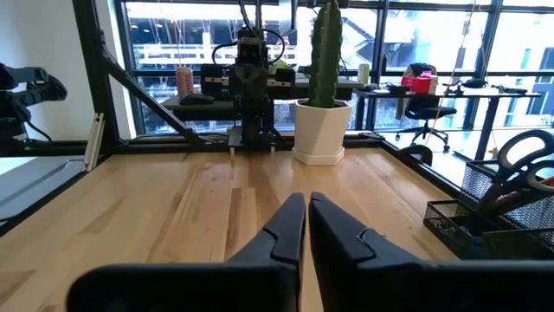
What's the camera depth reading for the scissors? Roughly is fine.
0.33 metres

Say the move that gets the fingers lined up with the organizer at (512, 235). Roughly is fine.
right: 0.27 metres and down: 0.15 metres

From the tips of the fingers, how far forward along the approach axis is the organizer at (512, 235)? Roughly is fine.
0.19 metres

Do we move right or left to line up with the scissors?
right

